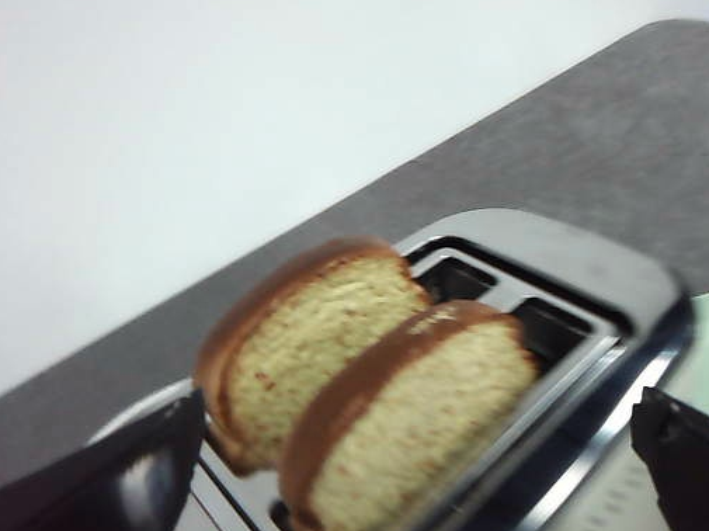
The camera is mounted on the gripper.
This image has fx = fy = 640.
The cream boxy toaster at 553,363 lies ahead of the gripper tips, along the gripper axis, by thirteen centimetres.
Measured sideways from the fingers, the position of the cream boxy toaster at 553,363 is five centimetres right.
